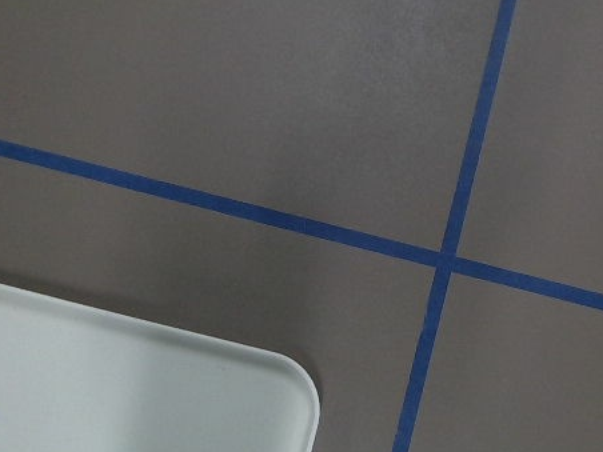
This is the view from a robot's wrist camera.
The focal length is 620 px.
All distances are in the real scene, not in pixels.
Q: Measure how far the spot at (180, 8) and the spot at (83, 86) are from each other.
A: The distance is about 3.2 inches.
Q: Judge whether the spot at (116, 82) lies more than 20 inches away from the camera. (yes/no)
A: No.
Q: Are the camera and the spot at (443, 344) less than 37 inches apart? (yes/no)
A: Yes.
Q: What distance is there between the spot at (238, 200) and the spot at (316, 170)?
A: Straight line: 2.1 inches.
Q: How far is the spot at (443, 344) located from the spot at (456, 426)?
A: It comes to 2.0 inches.
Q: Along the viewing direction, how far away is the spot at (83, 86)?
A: 16.2 inches or so.
